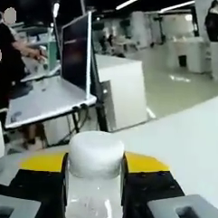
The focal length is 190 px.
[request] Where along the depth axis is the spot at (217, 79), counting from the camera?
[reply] about 123 inches
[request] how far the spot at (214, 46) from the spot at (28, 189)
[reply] about 135 inches
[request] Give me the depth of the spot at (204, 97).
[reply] about 110 inches
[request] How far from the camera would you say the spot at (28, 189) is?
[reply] about 3 inches
